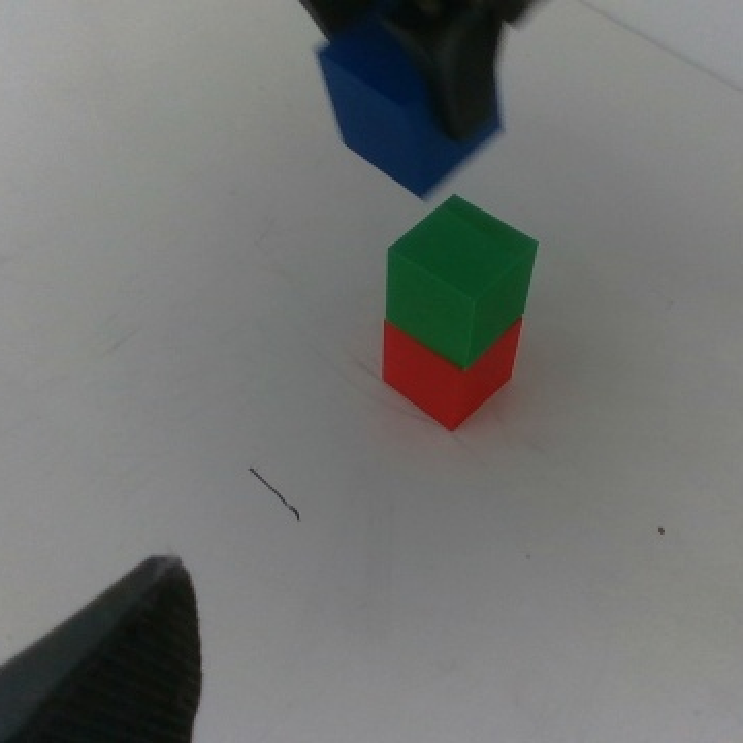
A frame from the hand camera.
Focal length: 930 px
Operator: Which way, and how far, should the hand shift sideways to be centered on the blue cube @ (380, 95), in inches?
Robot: Left by 1 inch
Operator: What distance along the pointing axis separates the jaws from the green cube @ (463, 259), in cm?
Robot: Approximately 30 centimeters
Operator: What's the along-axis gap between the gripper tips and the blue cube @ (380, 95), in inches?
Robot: Approximately 10 inches
